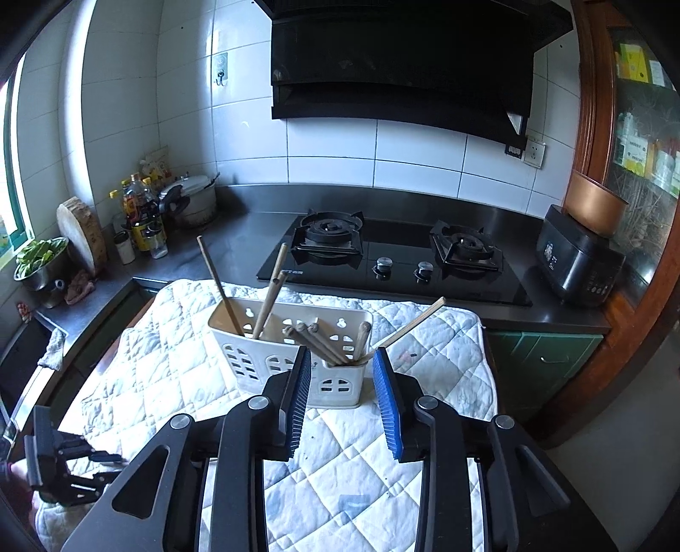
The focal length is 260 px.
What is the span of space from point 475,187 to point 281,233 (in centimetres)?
74.3

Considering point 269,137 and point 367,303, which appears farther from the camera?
point 269,137

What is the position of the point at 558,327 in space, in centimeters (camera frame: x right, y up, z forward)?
(60.1, -10.4, 52.3)

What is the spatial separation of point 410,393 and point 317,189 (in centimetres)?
94.7

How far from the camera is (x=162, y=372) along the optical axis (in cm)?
37.4

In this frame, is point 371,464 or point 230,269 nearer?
point 371,464

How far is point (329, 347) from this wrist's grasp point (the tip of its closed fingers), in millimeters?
109

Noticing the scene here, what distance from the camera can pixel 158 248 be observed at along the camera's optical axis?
2.402 feet

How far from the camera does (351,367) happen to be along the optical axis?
292 mm

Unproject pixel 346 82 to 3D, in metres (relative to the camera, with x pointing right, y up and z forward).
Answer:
(0.025, 0.672, 0.656)

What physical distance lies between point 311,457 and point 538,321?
61.6cm

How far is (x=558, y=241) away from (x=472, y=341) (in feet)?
1.622

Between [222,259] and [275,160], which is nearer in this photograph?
[222,259]

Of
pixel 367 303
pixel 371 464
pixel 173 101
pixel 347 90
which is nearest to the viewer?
pixel 371 464

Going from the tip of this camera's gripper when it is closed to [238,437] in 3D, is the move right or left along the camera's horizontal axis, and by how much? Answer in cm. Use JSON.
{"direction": "left", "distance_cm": 3.0}

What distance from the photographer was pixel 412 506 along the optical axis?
230 millimetres

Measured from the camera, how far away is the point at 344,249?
733mm

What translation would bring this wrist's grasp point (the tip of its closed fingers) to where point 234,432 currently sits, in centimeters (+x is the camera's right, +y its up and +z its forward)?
(-3.2, -0.6, -6.4)

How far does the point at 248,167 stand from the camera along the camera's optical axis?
0.934 m

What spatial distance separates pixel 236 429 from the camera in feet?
0.217

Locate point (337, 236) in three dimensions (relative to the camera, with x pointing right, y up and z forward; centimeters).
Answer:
(-0.4, 15.2, 74.1)

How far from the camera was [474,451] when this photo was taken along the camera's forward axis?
0.064m

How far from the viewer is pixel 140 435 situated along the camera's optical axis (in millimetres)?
271

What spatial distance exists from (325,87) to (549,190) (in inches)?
37.57

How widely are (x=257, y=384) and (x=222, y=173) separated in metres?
0.957

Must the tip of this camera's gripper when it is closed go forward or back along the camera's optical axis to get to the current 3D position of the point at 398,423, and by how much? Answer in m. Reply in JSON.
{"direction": "back", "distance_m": 0.052}

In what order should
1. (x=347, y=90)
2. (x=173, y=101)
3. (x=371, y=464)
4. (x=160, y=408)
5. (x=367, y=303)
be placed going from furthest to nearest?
(x=173, y=101), (x=347, y=90), (x=367, y=303), (x=160, y=408), (x=371, y=464)
